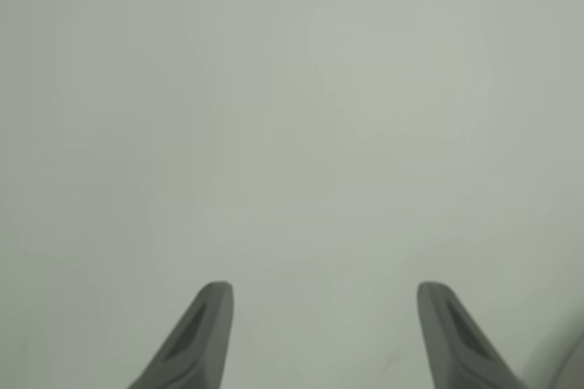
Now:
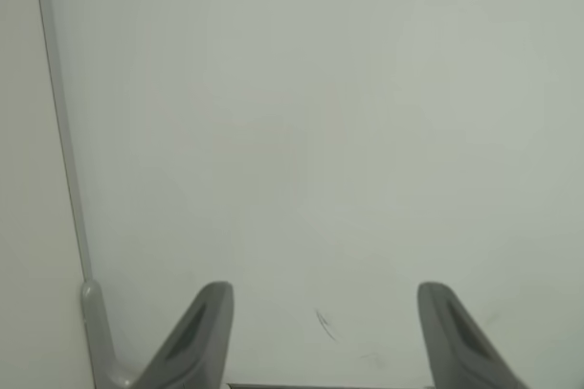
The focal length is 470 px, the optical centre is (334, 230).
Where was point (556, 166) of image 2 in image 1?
[457, 191]
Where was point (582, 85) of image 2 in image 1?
[481, 102]
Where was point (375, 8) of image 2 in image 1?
[237, 7]
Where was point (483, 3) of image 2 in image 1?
[368, 5]
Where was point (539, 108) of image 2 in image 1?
[436, 128]
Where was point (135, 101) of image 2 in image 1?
out of view
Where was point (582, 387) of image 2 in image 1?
out of view
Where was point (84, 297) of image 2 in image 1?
out of view
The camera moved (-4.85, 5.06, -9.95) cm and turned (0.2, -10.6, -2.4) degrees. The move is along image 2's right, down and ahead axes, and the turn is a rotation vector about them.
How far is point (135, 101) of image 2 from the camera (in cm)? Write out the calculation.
Match in image 1: out of view, so can't triangulate
Estimated depth ≈ 57.4 cm
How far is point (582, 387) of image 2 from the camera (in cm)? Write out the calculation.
Match in image 1: out of view, so can't triangulate
Estimated depth ≈ 80.5 cm
